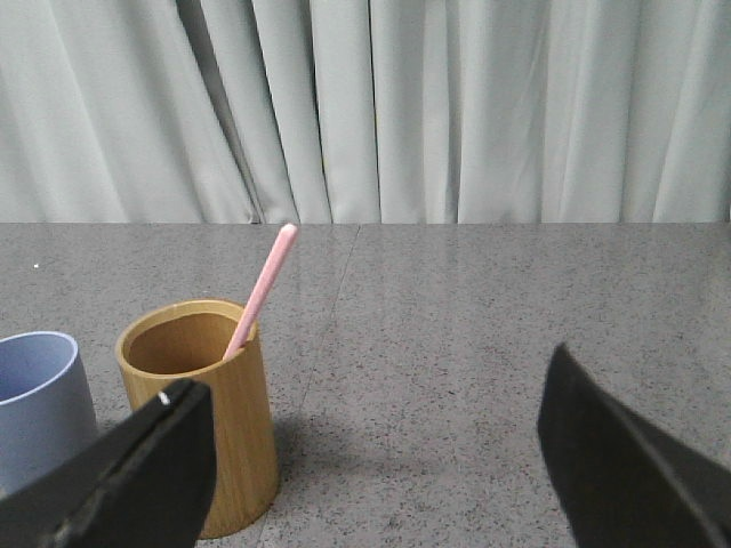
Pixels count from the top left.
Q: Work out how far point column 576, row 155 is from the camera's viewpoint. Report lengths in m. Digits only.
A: 0.721
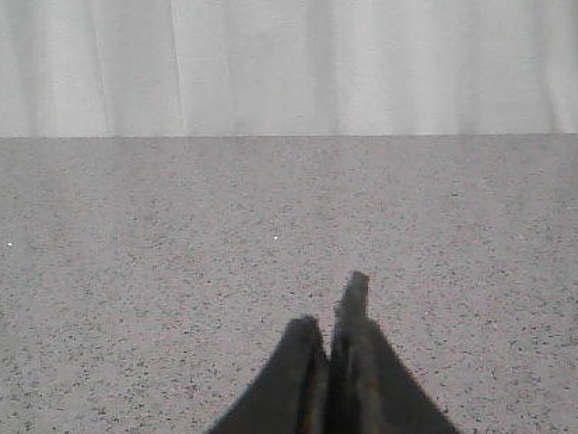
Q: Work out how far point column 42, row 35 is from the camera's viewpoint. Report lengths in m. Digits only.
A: 0.817
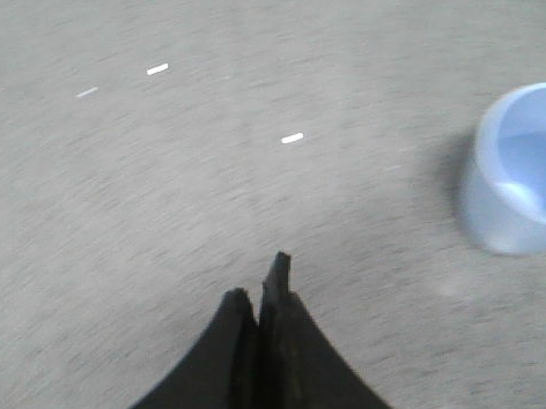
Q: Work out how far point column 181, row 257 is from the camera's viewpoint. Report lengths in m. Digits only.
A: 0.384
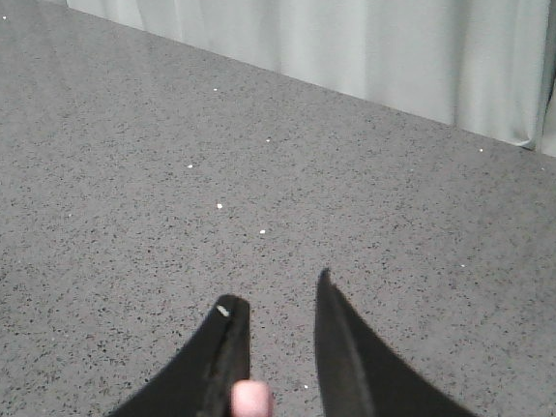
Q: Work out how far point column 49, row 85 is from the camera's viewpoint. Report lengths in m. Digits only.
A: 0.663
